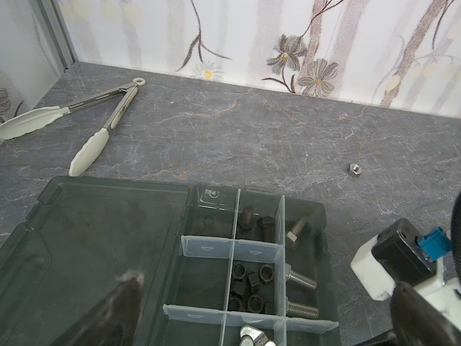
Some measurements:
If I tell the robot to shift its gripper leftward in the camera frame, will that help it reach the screw @ <300, 279>?
No
After turning this image 90 degrees to the right, is the dark grey plastic organiser tray @ <101, 229> in the top or bottom half?
Top
